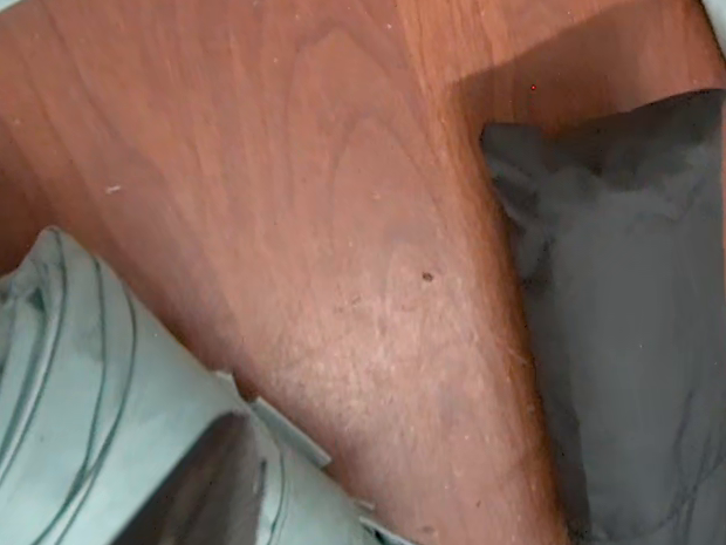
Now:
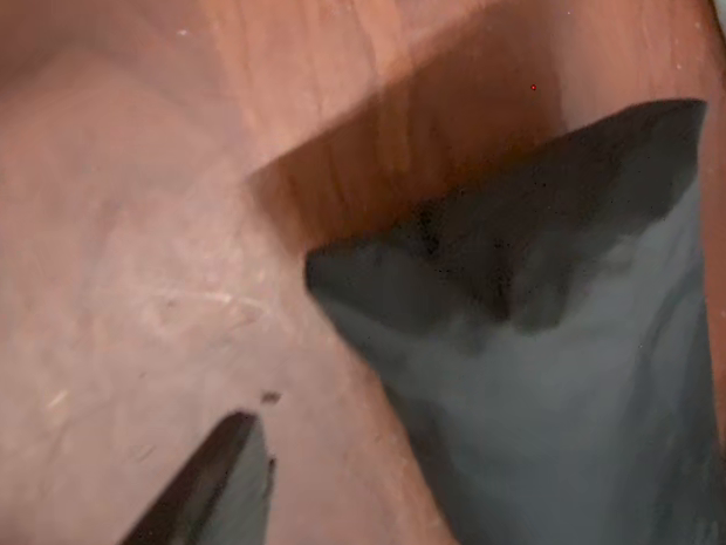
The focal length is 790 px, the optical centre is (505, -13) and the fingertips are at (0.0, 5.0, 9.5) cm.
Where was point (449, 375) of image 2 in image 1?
[564, 217]
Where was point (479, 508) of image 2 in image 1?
[567, 334]
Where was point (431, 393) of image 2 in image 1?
[549, 228]
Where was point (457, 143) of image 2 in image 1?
[544, 114]
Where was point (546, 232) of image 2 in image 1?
[623, 139]
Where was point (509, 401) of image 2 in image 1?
[602, 244]
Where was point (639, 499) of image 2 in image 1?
[680, 365]
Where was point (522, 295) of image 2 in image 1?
[611, 169]
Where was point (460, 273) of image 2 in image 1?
[571, 150]
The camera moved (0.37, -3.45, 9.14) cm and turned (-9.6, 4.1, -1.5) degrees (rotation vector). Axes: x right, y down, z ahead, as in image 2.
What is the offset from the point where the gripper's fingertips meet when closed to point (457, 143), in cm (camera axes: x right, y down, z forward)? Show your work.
In image 1: (544, 114)
Lens distortion: small
With the camera's turn undone = (544, 114) rotated by (9.6, -4.1, 1.5) degrees = (486, -19)
Parallax in y = -19 - 143 = -162 px
Pixels from centre = -19 - (-13) = -6 px
Depth = (focal length * move down - pixels from centre * move ahead) / parallax = (790 * (-3.45) - (-6) * 9.14) / (-162) = (-2725.5 - (-54.84)) / (-162) = -2670.66 / (-162) = 16.5 cm
Right of the camera ~ -1.0 cm
Down from the camera ~ 3.0 cm
From the fingertips = (right, down, depth) - fingertips = (-1.0, 3.0, 16.5) - (0.0, 5.0, 9.5) = (-1.0, -2.0, 7.0) cm
If I closed now, would that point be between the fingertips? no
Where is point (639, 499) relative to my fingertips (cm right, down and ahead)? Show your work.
In image 1: (680, 365)
Lens distortion: small
With the camera's turn undone = (680, 365) rotated by (9.6, -4.1, 1.5) degrees = (605, 213)
Parallax in y = 213 - 499 = -286 px
Pixels from centre = 213 - (-13) = 226 px
Depth = (focal length * move down - pixels from centre * move ahead) / parallax = (790 * (-3.45) - 226 * 9.14) / (-286) = (-2725.5 - 2065.64) / (-286) = -4791.14 / (-286) = 16.8 cm
Right of the camera ~ 2.9 cm
Down from the camera ~ 10.2 cm
From the fingertips = (right, down, depth) - fingertips = (2.9, 10.2, 16.8) - (0.0, 5.0, 9.5) = (2.9, 5.2, 7.3) cm
If I closed now, would that point be between the fingertips? no
